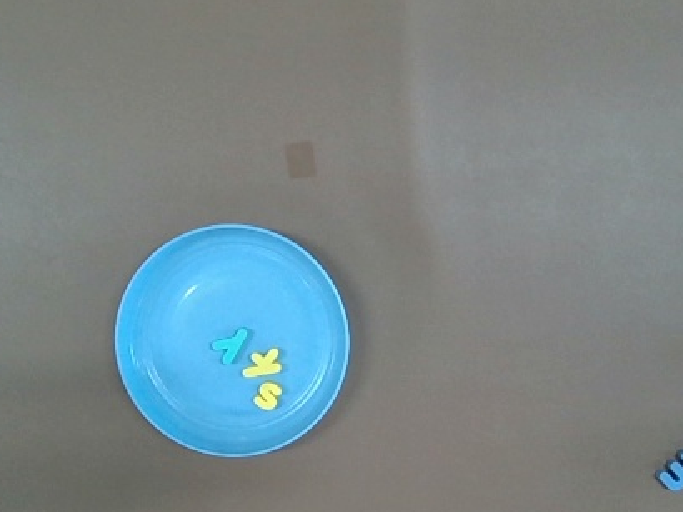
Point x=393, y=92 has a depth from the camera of 56.7 centimeters.
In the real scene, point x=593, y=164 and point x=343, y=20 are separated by 24.8 centimeters, point to point.
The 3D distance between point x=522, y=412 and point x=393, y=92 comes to 30.4 centimeters.
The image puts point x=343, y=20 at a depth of 56.6 centimeters.
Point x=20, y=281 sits 56.8 centimeters from the camera.
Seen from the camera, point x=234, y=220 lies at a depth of 56.7 centimeters.
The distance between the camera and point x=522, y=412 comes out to 56.9 centimeters.
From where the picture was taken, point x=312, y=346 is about 56.0 centimeters away.
